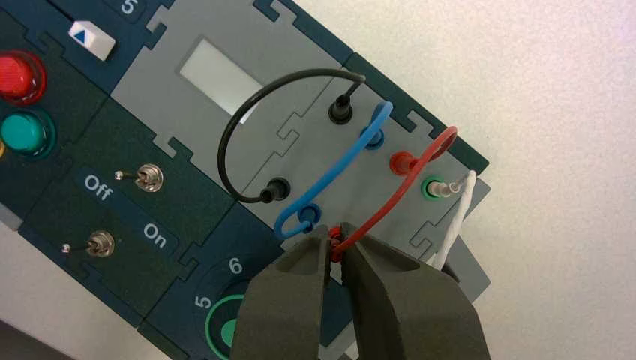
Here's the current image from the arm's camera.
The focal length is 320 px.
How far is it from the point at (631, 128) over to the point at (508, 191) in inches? 4.1
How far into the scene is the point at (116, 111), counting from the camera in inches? 7.5
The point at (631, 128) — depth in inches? 9.8
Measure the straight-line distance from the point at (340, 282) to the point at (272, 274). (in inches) 4.5
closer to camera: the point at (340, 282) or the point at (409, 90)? point at (340, 282)
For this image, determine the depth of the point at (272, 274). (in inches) 3.4
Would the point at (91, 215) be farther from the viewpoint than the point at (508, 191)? No
